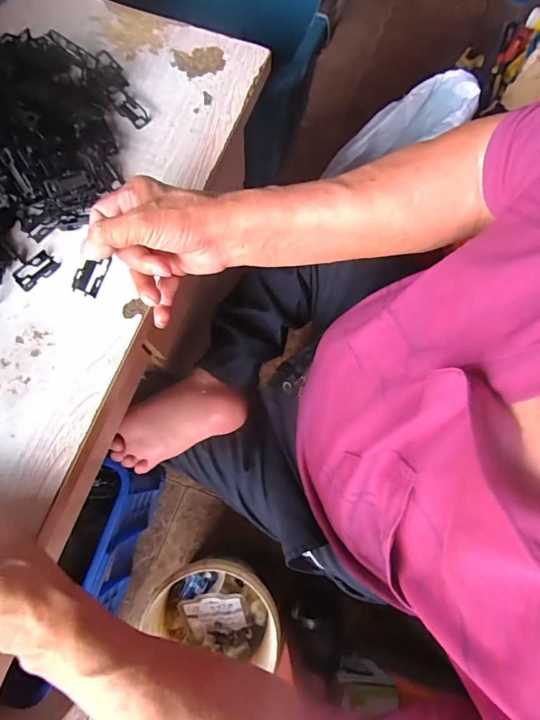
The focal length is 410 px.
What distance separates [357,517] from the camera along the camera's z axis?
1.169ft

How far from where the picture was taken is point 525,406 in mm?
195

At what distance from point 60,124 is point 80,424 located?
0.290 metres

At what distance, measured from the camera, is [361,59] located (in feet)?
4.897

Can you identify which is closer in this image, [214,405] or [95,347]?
[95,347]

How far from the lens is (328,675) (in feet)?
2.492

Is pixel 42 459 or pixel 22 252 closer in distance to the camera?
pixel 42 459

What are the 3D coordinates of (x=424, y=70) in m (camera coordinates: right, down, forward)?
(0.581, -1.085, 1.533)

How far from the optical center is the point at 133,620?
0.978 meters

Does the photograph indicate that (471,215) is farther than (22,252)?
No

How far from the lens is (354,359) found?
36.1 cm

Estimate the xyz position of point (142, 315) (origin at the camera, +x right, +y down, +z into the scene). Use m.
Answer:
(-0.119, -0.041, 0.382)

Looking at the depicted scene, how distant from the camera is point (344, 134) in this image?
4.757ft

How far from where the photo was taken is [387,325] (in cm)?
33.1

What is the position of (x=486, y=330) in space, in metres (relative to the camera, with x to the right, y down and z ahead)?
(0.124, -0.017, 0.234)

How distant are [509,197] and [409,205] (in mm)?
68

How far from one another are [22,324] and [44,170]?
0.476ft

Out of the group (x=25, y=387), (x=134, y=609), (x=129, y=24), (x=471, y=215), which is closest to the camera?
(x=471, y=215)

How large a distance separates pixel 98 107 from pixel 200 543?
0.947 m

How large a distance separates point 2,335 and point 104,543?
515mm

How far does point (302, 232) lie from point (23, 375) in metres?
0.275

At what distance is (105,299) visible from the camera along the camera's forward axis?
1.263ft

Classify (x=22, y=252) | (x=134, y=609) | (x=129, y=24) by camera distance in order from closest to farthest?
(x=22, y=252)
(x=129, y=24)
(x=134, y=609)
